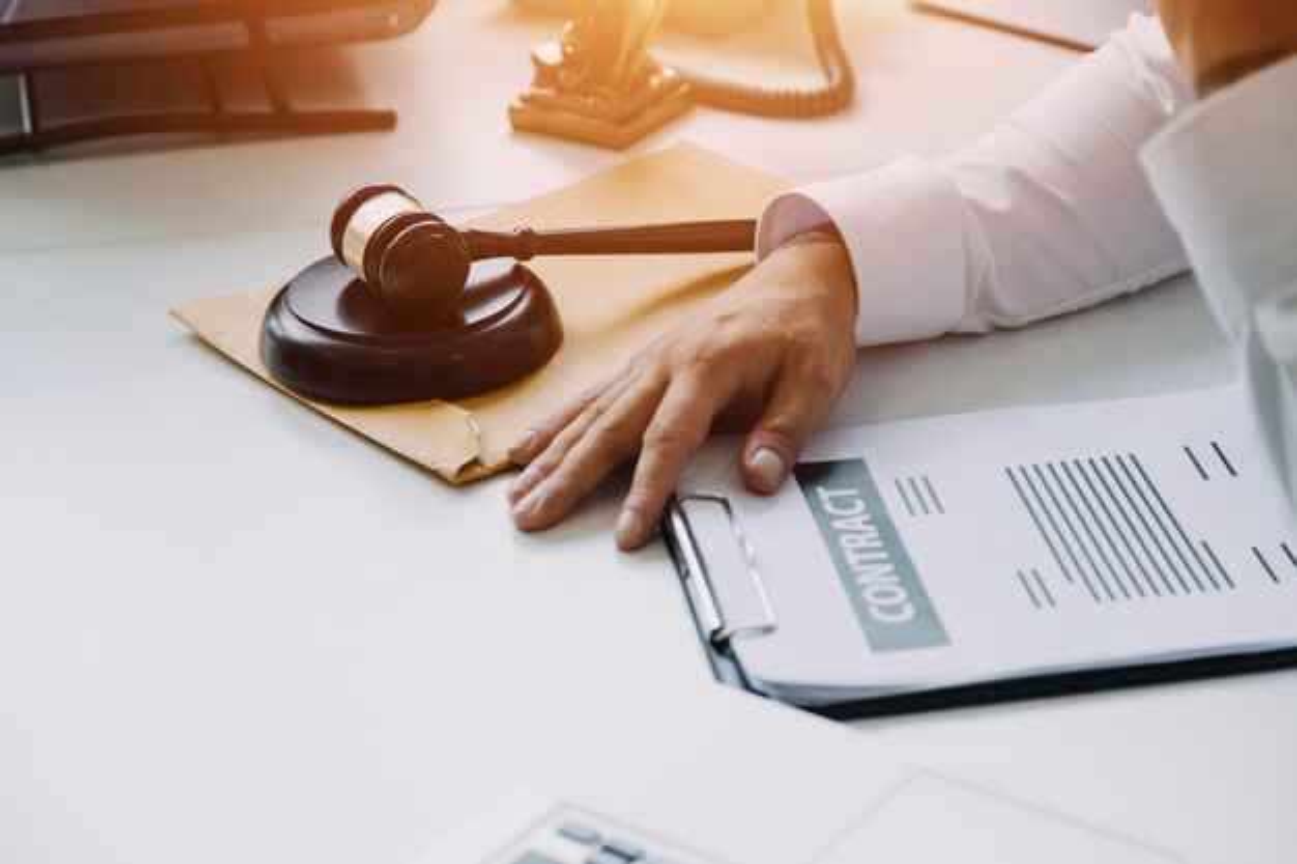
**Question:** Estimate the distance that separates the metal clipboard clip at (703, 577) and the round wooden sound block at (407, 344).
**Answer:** 0.24 m

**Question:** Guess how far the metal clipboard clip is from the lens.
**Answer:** 1.17 m

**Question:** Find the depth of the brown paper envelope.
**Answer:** 1.43 m

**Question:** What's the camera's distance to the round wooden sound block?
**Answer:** 1.33 m

